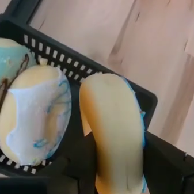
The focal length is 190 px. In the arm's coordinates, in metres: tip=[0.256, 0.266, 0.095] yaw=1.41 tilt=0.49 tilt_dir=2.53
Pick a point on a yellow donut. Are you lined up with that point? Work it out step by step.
Yellow donut: pixel (113, 135)
Where the gripper would land: (120, 138)
Offset right in the picture ≈ -0.011 m
Offset up in the picture ≈ 0.003 m
Picture right, in the arm's axes = (cos(yaw), sin(yaw)) = (cos(1.41), sin(1.41)) = (0.160, 0.987)
Picture up, in the arm's axes = (-sin(yaw), cos(yaw)) = (-0.987, 0.160)
Move = offset right × picture right + offset up × picture up = -0.011 × (0.160, 0.987) + 0.003 × (-0.987, 0.160) = (-0.005, -0.010) m
Target = tip + move = (0.256, 0.266) + (-0.005, -0.010) = (0.251, 0.256) m
Length of the move = √((-0.005)² + (-0.010)²) = 0.011 m
Lined up (within 0.02 m)? 0.011 < 0.02, so yes
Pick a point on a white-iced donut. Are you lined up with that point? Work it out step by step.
White-iced donut: pixel (35, 124)
Where the gripper would land: (120, 138)
Offset right in the picture ≈ -0.051 m
Offset up in the picture ≈ 0.008 m
Picture right, in the arm's axes = (cos(yaw), sin(yaw)) = (cos(1.41), sin(1.41)) = (0.160, 0.987)
Picture up, in the arm's axes = (-sin(yaw), cos(yaw)) = (-0.987, 0.160)
Move = offset right × picture right + offset up × picture up = -0.051 × (0.160, 0.987) + 0.008 × (-0.987, 0.160) = (-0.016, -0.049) m
Target = tip + move = (0.256, 0.266) + (-0.016, -0.049) = (0.240, 0.217) m
Length of the move = √((-0.016)² + (-0.049)²) = 0.052 m
Lined up (within 0.02 m)? 0.052 ≥ 0.02, so no
